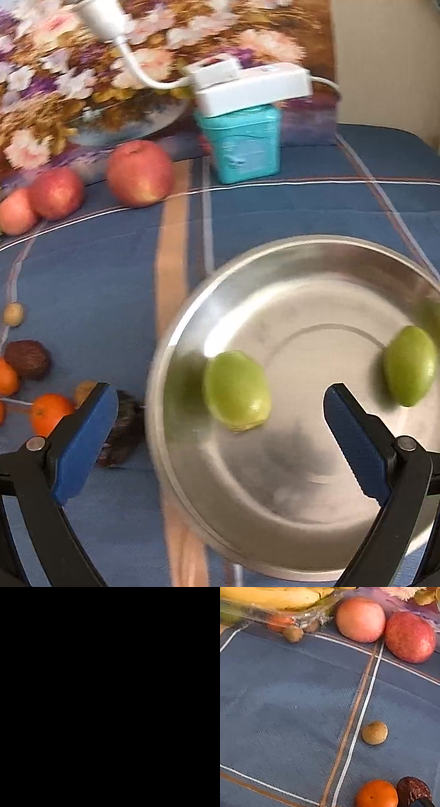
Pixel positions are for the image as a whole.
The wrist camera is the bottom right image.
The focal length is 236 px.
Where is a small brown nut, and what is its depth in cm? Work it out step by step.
Position in the image: (375, 732)
Opposite edges: (370, 722), (378, 744)
Apparent size = sqrt((378 - 370)^2 + (744 - 722)^2) = 23 px
True size: about 2.4 cm
Distance = focal length * true size / apparent size = 236 * 2.4 / 23 = 24.6 cm
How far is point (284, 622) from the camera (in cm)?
27.2
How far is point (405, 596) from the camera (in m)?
0.305
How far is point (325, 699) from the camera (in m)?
0.261
